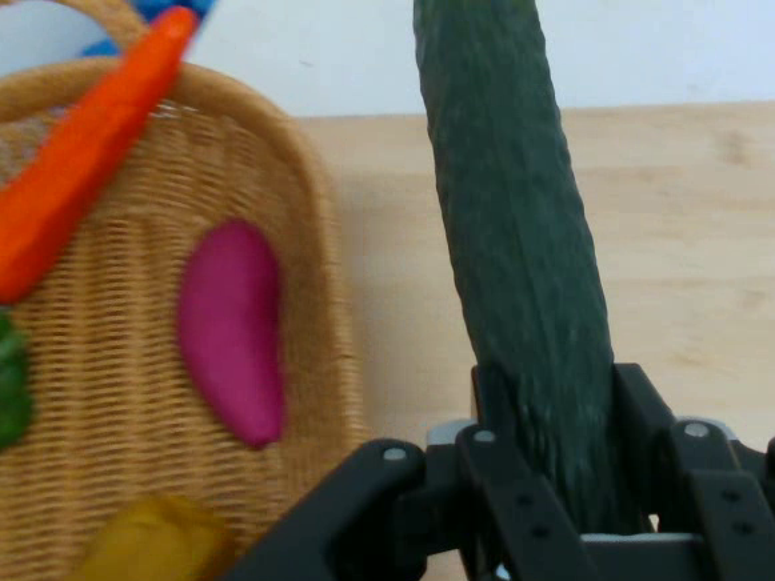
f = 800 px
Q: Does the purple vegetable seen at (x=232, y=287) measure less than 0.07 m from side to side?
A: yes
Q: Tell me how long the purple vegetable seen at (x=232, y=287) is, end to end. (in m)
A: 0.103 m
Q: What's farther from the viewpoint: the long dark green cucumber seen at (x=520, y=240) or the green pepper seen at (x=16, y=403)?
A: the green pepper
